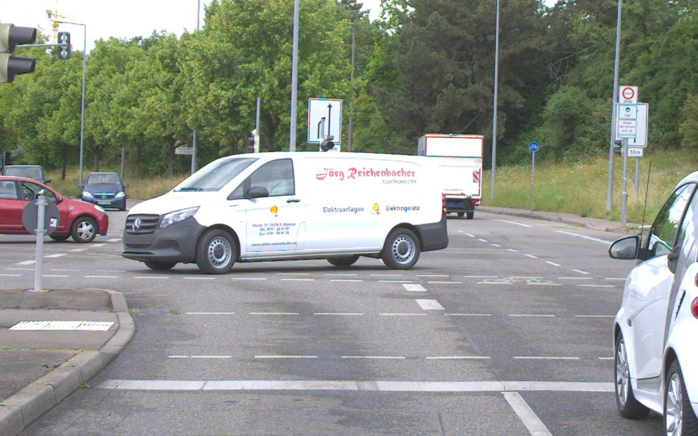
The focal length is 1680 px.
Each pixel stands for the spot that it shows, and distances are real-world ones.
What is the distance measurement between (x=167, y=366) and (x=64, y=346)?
4.36 feet

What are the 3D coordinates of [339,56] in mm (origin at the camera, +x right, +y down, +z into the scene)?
(-371, -6684, 69894)

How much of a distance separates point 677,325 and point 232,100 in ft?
197

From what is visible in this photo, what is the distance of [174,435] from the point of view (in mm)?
9756

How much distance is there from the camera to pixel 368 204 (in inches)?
1035

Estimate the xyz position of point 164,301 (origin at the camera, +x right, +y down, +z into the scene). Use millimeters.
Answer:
(-2105, 941, 19168)

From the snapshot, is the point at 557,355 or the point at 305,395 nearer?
the point at 305,395

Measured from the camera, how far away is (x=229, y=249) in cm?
2495

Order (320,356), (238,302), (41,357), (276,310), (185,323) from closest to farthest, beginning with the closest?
(41,357) → (320,356) → (185,323) → (276,310) → (238,302)

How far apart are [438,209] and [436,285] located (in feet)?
14.3

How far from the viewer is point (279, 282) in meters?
23.3

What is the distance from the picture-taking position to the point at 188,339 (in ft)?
50.1

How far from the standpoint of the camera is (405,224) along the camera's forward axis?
87.8ft

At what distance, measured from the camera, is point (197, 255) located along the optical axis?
25.0 metres

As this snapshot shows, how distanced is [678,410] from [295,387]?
3704 millimetres

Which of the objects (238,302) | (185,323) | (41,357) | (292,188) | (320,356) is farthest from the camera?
(292,188)

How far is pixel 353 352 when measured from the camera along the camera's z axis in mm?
14157

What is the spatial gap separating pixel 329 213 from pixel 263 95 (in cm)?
4290

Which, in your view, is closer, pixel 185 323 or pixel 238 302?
pixel 185 323

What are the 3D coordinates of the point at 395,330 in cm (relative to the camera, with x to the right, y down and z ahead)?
(45, 108, 1620)

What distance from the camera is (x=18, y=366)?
38.4 feet

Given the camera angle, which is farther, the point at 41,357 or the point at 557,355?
the point at 557,355

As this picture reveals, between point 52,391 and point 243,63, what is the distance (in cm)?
5937
